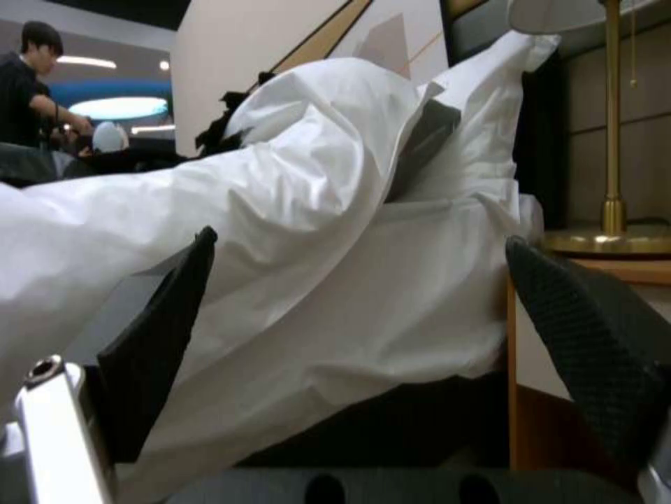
Query: Tell me the distance from the viewpoint to the point at (300,186).
a: 183 millimeters
b: 337 millimeters
Result: b
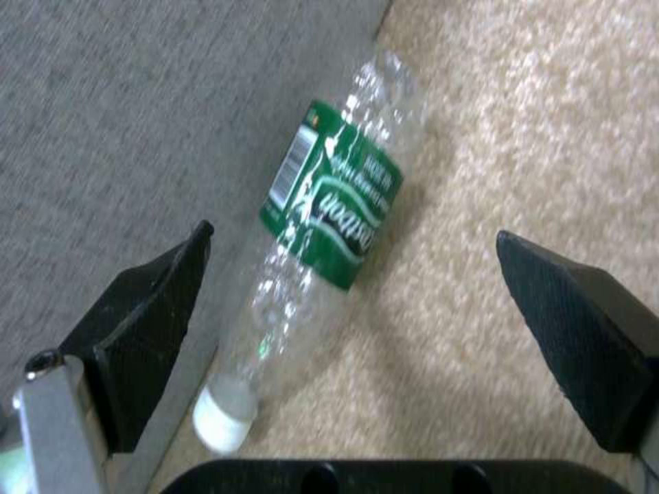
Query: Tell me the distance from the viewpoint to the point at (108,346).
a: 19 millimeters
b: 29 millimeters
c: 45 millimeters
d: 70 millimeters
Result: d
